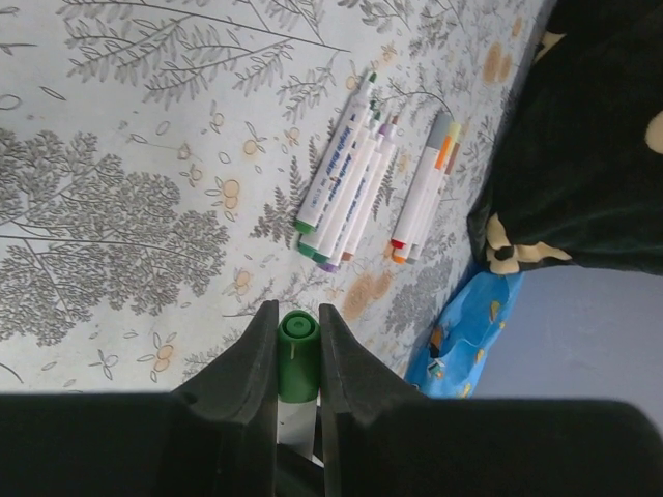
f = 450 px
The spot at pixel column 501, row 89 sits 0.49 metres from the camera.
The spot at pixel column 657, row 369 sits 0.63 metres from the camera.
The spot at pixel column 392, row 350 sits 0.52 metres from the camera.
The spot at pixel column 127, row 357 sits 0.22 metres from the camera.
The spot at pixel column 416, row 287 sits 0.51 metres from the camera.
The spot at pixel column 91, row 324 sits 0.20 metres from the camera.
